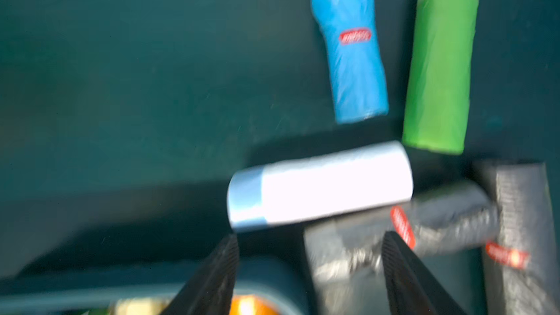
### would 10 inches of forward travel leave the gripper short of the blue roll near (343, 6)
No

### With respect to the gripper, is the blue roll near (343, 6) located on the left or on the right? Reply in plain English.
Should be right.

### To line the tool tip up with the blue roll near (343, 6), do you move up or down in the image? Reply in plain English.
Go up.

### Please find the distance between the white roll near (290, 191) and the gripper's fingertips. [inches] Reply in plain English.
approx 3.4 inches

